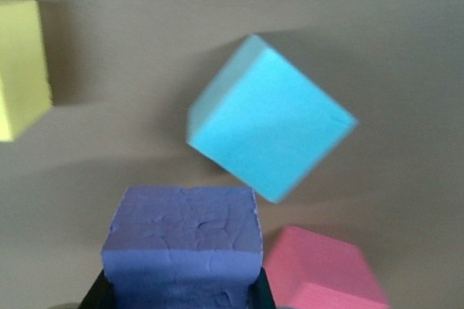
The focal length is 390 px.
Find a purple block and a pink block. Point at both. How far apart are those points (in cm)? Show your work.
Purple block: pixel (181, 252), depth ≈ 13.3 cm
Pink block: pixel (320, 277), depth ≈ 24.7 cm
Gap in the image plane ≈ 9.2 cm
Depth gap = 24.7 − 13.3 = 11.4 cm
Distance = √(gap in the image plane² + depth gap²) = √(9.2² + 11.4²) = 14.6 cm
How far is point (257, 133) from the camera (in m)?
0.20
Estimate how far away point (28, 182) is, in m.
0.27
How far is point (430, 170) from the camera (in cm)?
27.3
